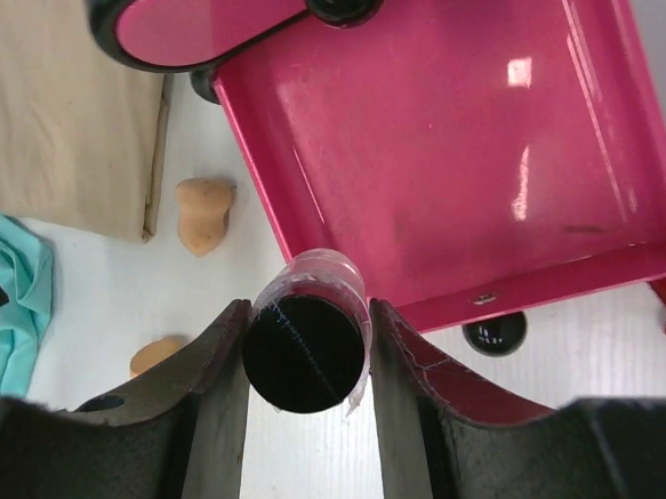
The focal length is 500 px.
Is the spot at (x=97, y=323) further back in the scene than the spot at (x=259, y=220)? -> Yes.
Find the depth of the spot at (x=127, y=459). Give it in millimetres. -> 49 mm.
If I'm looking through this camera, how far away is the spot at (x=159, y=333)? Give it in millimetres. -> 385 mm.
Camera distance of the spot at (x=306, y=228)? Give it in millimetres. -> 266 mm.
